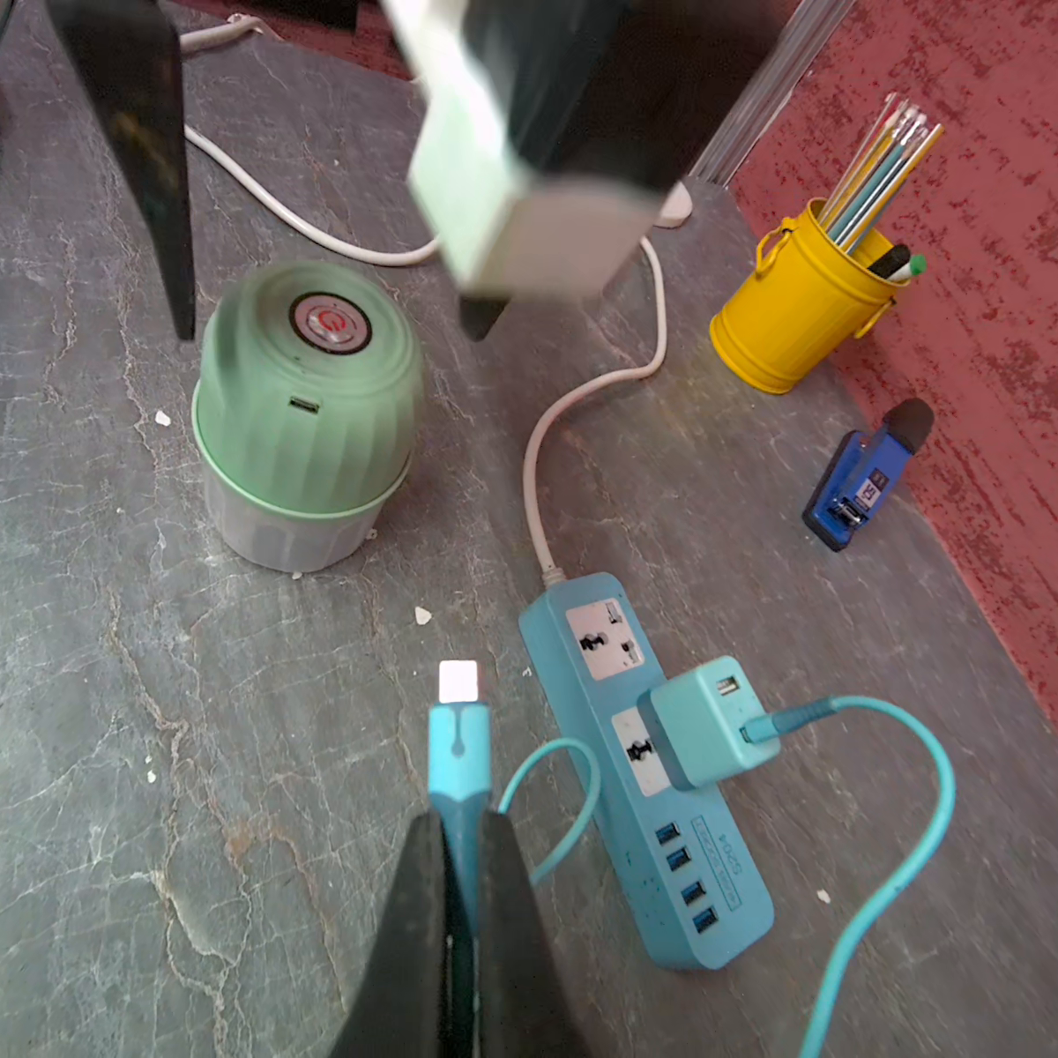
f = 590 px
Q: Please, the length of the mint-green cordless meat grinder seen at [309, 430]? Roughly is fine.
A: Approx. 12 centimeters.
Q: Is the mint-green cordless meat grinder seen at [309, 430] small enough across to fit a 5.2 centimeters opening? Yes or no?
A: No.
Q: Could you check which is nearer to the camera, the power strip seen at [638, 853] or the mint-green cordless meat grinder seen at [309, 430]?
A: The mint-green cordless meat grinder.
Q: At what distance from the camera does the teal adapter seen at [706, 724] appear? Roughly is fine.
A: Approx. 24 centimeters.
